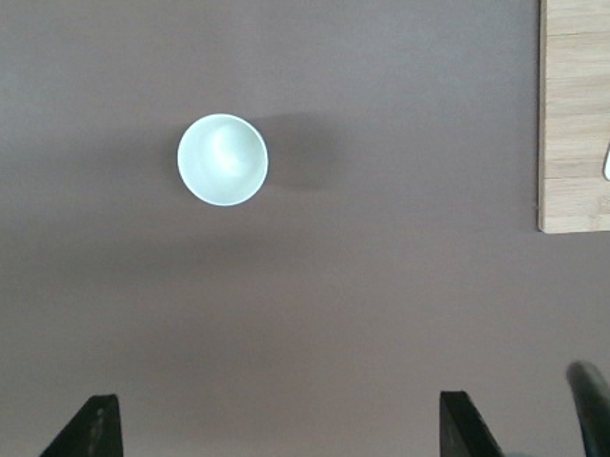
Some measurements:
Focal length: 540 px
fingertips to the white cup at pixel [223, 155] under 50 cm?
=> Yes
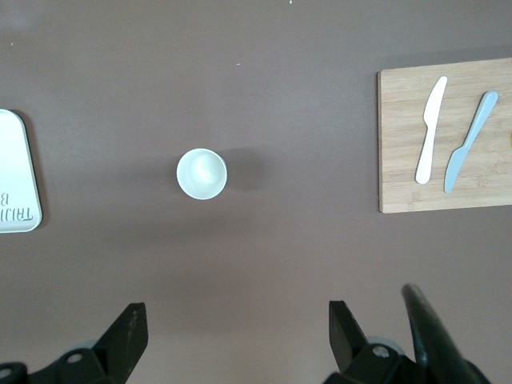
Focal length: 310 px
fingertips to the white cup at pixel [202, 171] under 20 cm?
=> No
